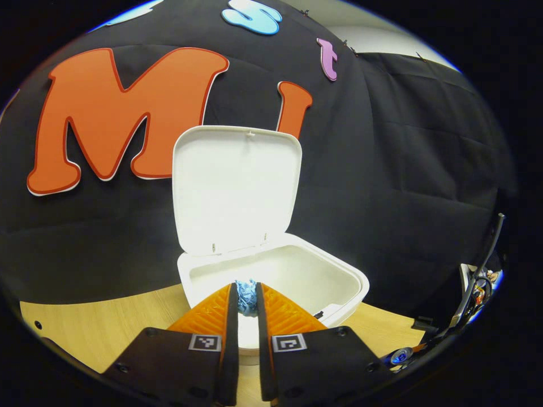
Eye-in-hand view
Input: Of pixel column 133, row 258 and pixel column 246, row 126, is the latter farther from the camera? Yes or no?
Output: Yes.
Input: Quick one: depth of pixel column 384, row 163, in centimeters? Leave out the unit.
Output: 69.2
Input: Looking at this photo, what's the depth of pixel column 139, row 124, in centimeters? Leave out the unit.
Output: 20.7
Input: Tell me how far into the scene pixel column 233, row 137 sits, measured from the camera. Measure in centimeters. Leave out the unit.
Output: 21.0
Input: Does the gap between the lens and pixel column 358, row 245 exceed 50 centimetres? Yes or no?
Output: Yes.
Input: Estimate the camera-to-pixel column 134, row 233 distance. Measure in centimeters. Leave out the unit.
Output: 26.3
